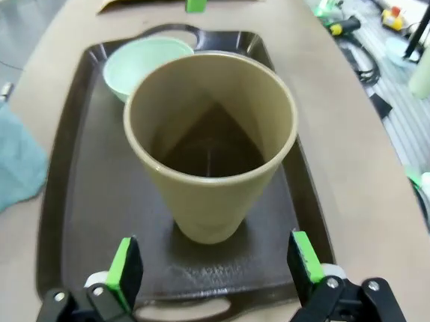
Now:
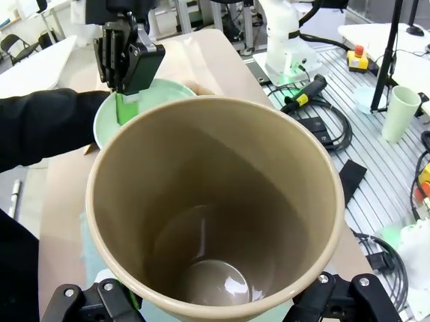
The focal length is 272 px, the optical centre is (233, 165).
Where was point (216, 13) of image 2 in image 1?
out of view
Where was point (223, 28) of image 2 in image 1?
out of view
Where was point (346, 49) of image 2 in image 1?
[381, 9]
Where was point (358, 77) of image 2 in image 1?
[390, 34]
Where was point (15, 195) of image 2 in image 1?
[3, 96]
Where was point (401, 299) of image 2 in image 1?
hidden
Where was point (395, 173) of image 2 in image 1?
[418, 123]
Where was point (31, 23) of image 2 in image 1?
out of view
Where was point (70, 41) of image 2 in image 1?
out of view
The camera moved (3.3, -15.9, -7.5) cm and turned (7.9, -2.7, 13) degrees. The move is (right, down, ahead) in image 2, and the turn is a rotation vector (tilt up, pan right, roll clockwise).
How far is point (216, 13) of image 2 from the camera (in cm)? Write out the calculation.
Same point in image 1: out of view, so can't triangulate
Depth by eye ≈ 208.2 cm
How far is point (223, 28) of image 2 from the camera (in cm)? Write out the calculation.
Same point in image 1: out of view, so can't triangulate
Depth by eye ≈ 231.6 cm
